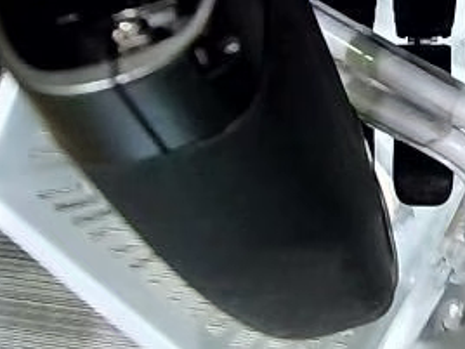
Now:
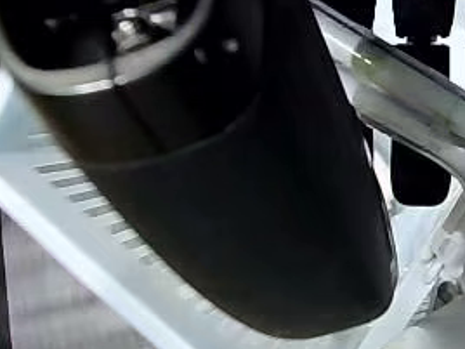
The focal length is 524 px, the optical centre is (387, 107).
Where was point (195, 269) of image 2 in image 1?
on the gripper
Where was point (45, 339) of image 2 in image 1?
out of view
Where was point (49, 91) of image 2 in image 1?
on the gripper
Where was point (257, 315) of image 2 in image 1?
on the gripper
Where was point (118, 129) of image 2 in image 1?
on the gripper
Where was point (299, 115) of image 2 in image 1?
on the gripper
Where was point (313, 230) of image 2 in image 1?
on the gripper
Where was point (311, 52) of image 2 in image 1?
on the gripper
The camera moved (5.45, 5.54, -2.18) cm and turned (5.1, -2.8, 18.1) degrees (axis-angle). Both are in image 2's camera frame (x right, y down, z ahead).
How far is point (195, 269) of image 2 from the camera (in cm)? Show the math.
Same point in image 1: it moves with the camera, so can't triangulate
Estimated depth ≈ 6.8 cm
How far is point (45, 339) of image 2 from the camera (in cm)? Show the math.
Same point in image 1: out of view, so can't triangulate
Estimated depth ≈ 68.4 cm
